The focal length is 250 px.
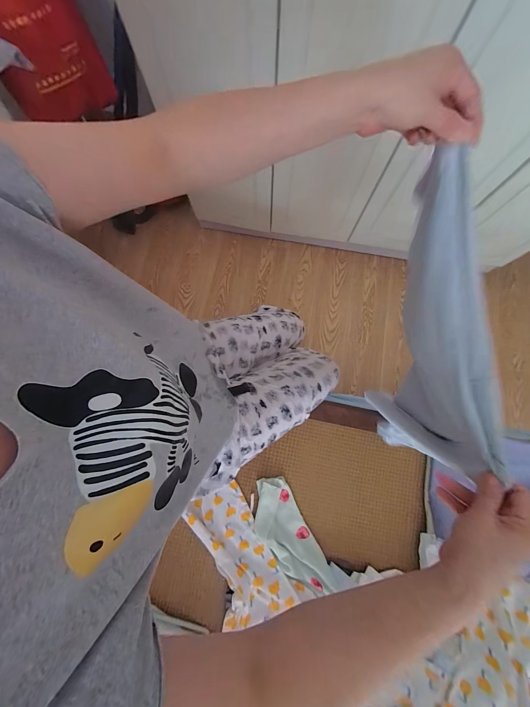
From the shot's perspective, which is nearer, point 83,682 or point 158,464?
point 83,682

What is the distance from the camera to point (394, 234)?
100.4 centimetres

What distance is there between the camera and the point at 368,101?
0.249 meters

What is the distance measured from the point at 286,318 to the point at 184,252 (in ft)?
2.596

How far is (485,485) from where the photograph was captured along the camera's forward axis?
28.9 cm

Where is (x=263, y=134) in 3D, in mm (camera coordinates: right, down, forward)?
(-1, -242, 279)

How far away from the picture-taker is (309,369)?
1.966ft

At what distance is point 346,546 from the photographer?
594 mm

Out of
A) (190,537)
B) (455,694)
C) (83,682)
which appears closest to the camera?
(83,682)

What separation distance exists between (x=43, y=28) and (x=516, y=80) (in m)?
1.130

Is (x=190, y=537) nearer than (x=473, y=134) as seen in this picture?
No

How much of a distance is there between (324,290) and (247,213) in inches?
18.93

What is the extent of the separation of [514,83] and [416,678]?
1.214 meters

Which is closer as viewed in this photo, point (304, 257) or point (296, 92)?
point (296, 92)

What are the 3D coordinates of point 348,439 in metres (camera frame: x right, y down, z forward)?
(0.217, 0.223, 0.655)

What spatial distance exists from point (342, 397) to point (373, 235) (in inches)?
28.93

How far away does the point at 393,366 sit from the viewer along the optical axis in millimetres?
1106

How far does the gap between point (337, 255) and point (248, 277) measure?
0.444 metres

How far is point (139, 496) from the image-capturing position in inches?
9.16

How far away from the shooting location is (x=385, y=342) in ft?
3.735

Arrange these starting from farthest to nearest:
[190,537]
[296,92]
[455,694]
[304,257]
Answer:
[304,257], [190,537], [455,694], [296,92]

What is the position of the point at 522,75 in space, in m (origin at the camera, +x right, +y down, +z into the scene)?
(0.546, -0.589, 0.535)

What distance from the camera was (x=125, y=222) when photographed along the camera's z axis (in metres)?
1.073
